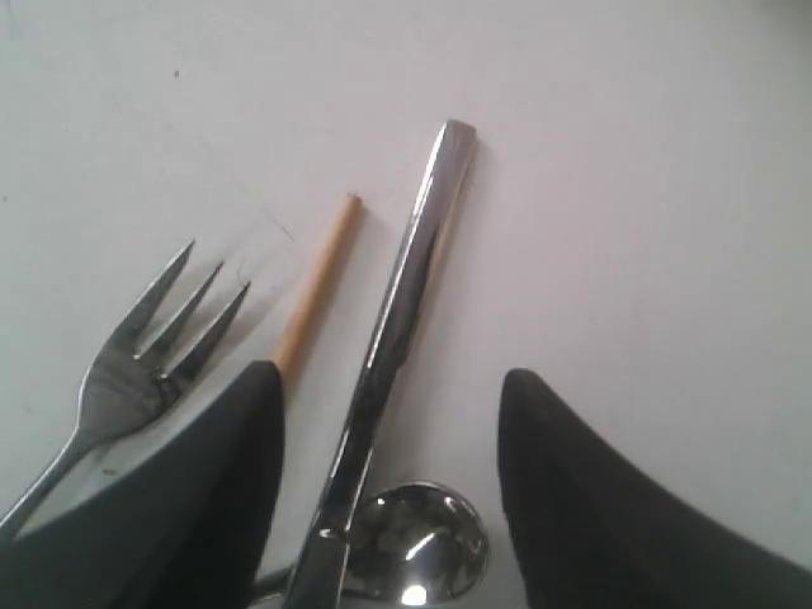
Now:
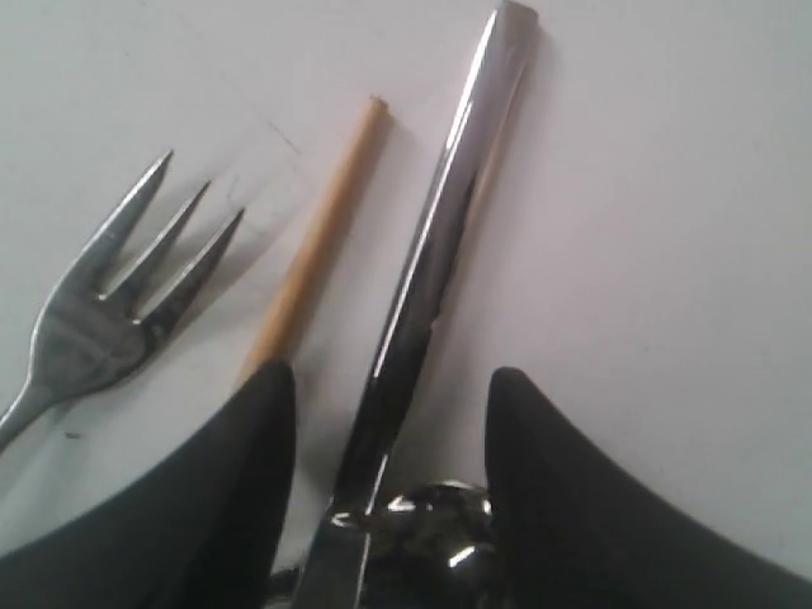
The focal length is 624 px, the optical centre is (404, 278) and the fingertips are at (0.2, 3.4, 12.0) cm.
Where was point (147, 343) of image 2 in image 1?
[173, 392]
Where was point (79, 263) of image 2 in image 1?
[119, 329]
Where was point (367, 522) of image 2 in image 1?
[347, 535]
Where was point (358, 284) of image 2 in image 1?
[342, 341]
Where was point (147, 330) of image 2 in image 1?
[173, 381]
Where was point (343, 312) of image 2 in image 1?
[330, 363]
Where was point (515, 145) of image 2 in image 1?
[463, 228]
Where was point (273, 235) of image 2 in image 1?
[272, 303]
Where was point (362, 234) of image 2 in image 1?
[344, 300]
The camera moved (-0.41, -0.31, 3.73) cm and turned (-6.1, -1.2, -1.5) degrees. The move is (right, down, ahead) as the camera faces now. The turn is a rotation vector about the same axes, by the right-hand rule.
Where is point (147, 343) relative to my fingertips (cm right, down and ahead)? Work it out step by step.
In image 1: (173, 392)
Lens distortion: small
Corrected for the turn = (173, 392) rotated by (6.1, 1.2, 1.5) degrees = (189, 318)
Disparity in x = 189 - 147 = 42 px
Pixels from centre = 189 - 404 = -215 px
Depth = (focal length * move right - pixels from centre * move ahead) / disparity = (624 * (-0.41) - (-215) * 3.73) / 42 = (-255.84 - (-801.95)) / 42 = 546.11 / 42 = 13.0 cm
Right of the camera = (x - centre x) * depth / focal length = (147 - 404) * 13.0 / 624 = -5.4 cm
Down from the camera = (y - centre y) * depth / focal length = (343 - 278) * 13.0 / 624 = 1.4 cm
From the fingertips = (right, down, depth) - fingertips = (-5.4, 1.4, 13.0) - (0.2, 3.4, 12.0) = (-5.6, -2.0, 1.0) cm
Would the fingertips close on that exact spot? no
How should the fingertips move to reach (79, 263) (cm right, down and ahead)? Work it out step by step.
In image 1: (119, 329)
Lens distortion: small
Corrected for the turn = (119, 329) rotated by (6.1, 1.2, 1.5) degrees = (135, 255)
Disparity in x = 135 - 79 = 56 px
Pixels from centre = 135 - 404 = -269 px
Depth = (focal length * move right - pixels from centre * move ahead) / disparity = (624 * (-0.41) - (-269) * 3.73) / 56 = (-255.84 - (-1003.37)) / 56 = 747.53 / 56 = 13.3 cm
Right of the camera = (x - centre x) * depth / focal length = (79 - 404) * 13.3 / 624 = -6.9 cm
Down from the camera = (y - centre y) * depth / focal length = (263 - 278) * 13.3 / 624 = -0.3 cm
From the fingertips = (right, down, depth) - fingertips = (-6.9, -0.3, 13.3) - (0.2, 3.4, 12.0) = (-7.1, -3.7, 1.3) cm
Would the fingertips close on that exact spot? no
